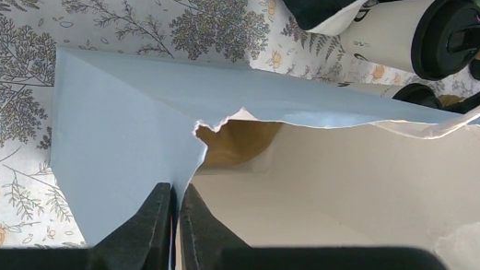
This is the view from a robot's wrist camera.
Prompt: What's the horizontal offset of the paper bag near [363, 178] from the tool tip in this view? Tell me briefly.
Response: Roughly 14.0 cm right.

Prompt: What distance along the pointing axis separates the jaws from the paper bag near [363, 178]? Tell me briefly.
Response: Roughly 8.7 cm.

